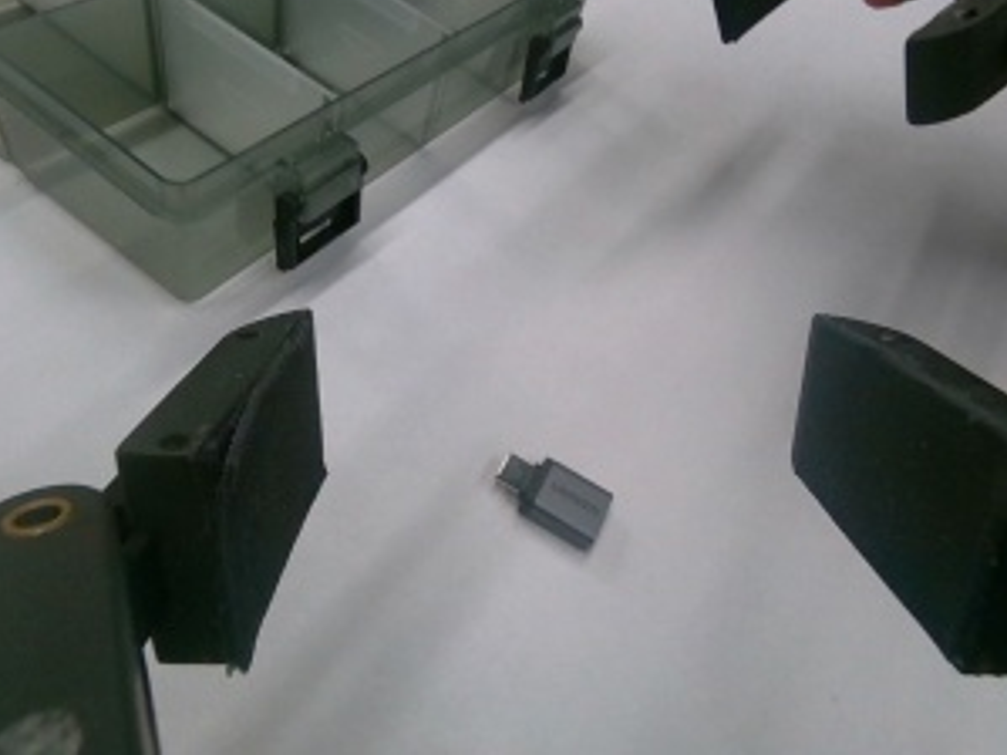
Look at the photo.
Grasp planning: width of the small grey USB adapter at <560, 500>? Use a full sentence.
The true width of the small grey USB adapter at <560, 500> is 0.6 inches.
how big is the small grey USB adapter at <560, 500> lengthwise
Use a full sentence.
Tip to tip, the small grey USB adapter at <560, 500> measures about 1.0 inches.
